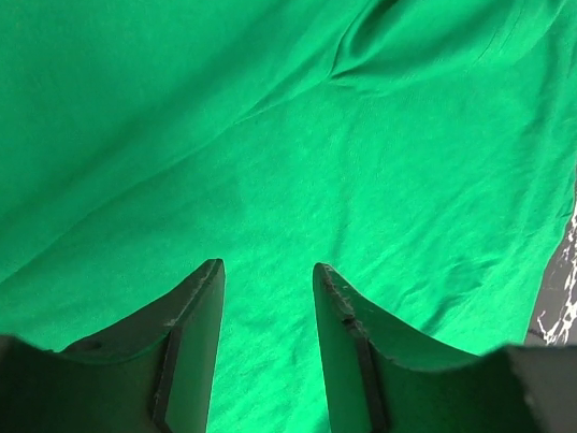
1. Estimate how far from the lens the spot at pixel (458, 139) is. Give it in centimetres.
The spot at pixel (458, 139) lies at roughly 24.5 cm from the camera.
2. From the camera's viewpoint, is the spot at pixel (142, 282) closer in than the spot at pixel (452, 126)? Yes or no?
yes
3. Looking at this photo, what's the depth of the spot at pixel (570, 44)? Give it in centimetres.
From where the picture was taken, the spot at pixel (570, 44) is about 26.8 cm away.
4. How far is the spot at pixel (11, 150) from where the picture was taken? Give it in centimetres.
From the lens, the spot at pixel (11, 150) is about 12.5 cm away.
5. I'd like the distance from the camera to the spot at pixel (244, 390). Give it in centimetres.
The camera sees the spot at pixel (244, 390) at a depth of 21.5 cm.
6. From where this photo was taken, how far away is the spot at pixel (96, 234)? Give it in centimetres.
The camera sees the spot at pixel (96, 234) at a depth of 15.0 cm.
